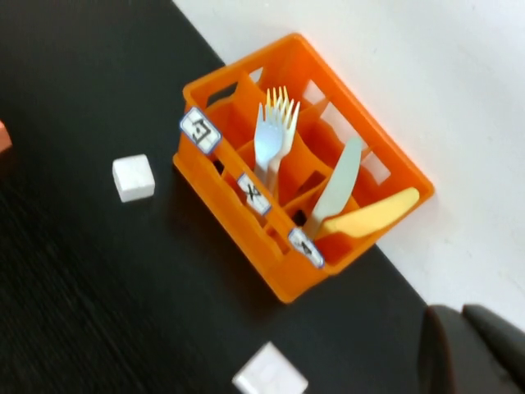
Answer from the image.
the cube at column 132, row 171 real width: 37 mm
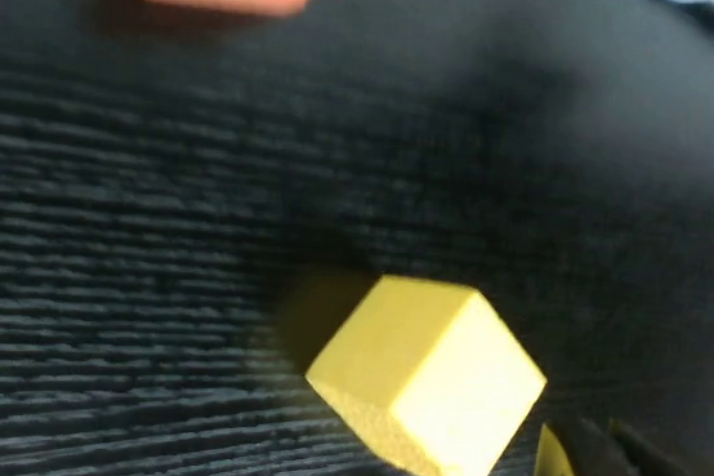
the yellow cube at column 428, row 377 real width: 51 mm
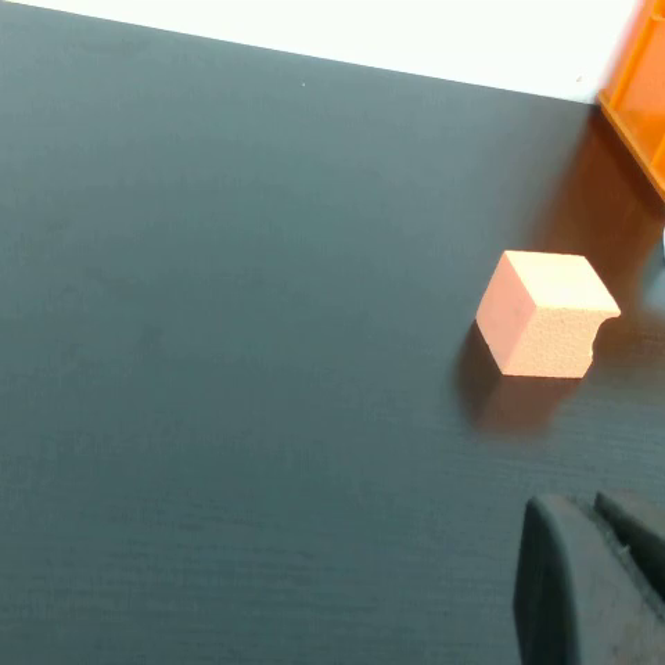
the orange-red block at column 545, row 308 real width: 52 mm
